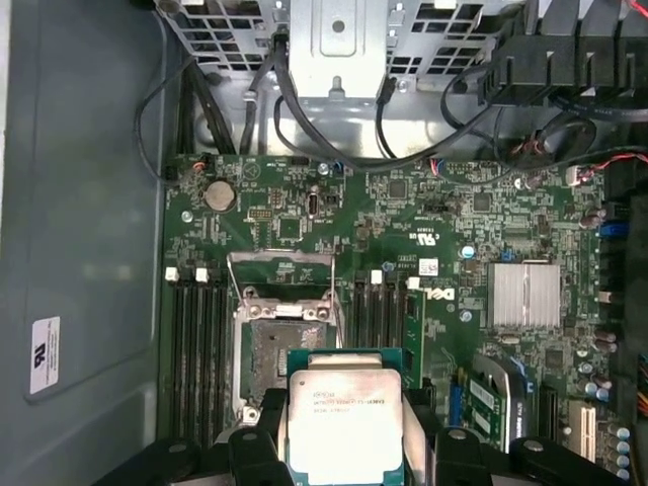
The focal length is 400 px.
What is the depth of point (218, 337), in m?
0.275
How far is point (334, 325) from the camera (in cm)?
27.5
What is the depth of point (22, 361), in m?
0.158
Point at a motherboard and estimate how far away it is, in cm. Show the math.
Pixel: (471, 277)
Edge pixels: (161, 291), (599, 320)
Apparent size = sqrt((599 - 161)^2 + (320 - 291)^2) = 439 px
Actual size ≈ 30.2 cm
Depth = focal length * actual size / apparent size = 400 * 30.2 / 439 = 27.5 cm
